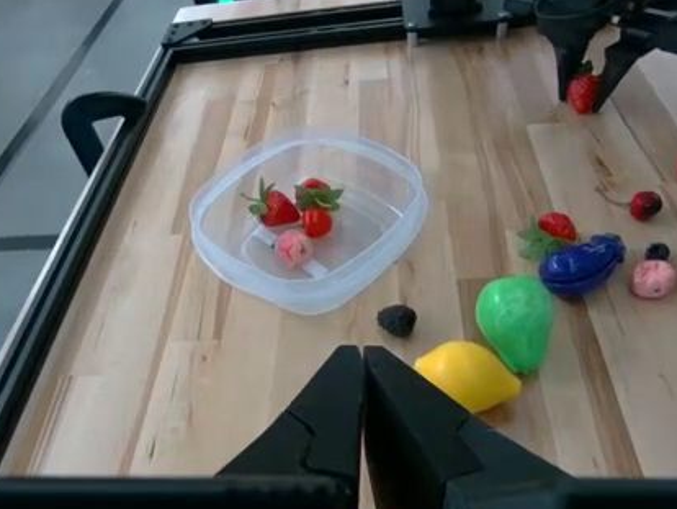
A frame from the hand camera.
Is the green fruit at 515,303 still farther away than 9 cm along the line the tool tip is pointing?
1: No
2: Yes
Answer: 2
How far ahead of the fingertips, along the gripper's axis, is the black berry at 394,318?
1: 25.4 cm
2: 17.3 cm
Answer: 1
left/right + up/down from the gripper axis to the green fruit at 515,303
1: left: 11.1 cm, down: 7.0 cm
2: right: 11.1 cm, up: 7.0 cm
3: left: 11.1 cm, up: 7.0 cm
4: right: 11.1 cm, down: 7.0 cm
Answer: 4
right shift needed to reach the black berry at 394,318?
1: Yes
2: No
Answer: 1
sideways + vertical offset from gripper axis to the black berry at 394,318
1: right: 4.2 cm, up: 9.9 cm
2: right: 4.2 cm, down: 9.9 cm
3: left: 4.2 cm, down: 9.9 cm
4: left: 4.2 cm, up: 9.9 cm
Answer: 2
